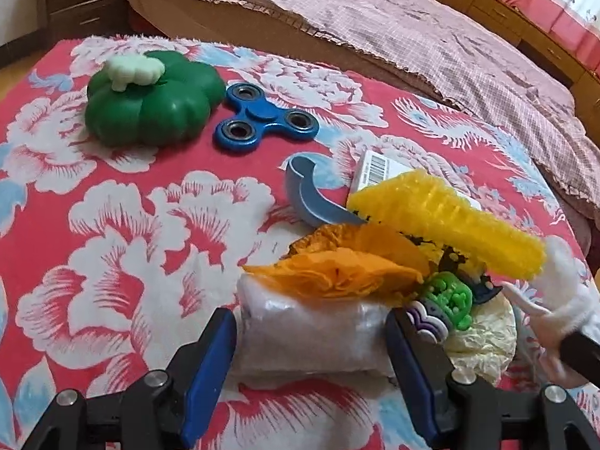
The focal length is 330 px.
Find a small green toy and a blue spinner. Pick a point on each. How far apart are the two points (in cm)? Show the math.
Small green toy: pixel (448, 302), depth ≈ 11.4 cm
Blue spinner: pixel (266, 125), depth ≈ 19.8 cm
Offset across the image ≈ 12.5 cm
Depth offset = 19.8 - 11.4 = 8.4 cm
Straight-line distance = sqrt(offset across the image^2 + depth offset^2) = sqrt(12.5^2 + 8.4^2) = 15.1 cm
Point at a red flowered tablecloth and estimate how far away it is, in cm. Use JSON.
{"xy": [108, 252], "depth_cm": 12.7}
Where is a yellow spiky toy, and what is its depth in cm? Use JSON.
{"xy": [446, 221], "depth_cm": 10.8}
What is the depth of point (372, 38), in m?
0.656
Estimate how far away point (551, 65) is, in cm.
193.1
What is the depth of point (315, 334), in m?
0.108
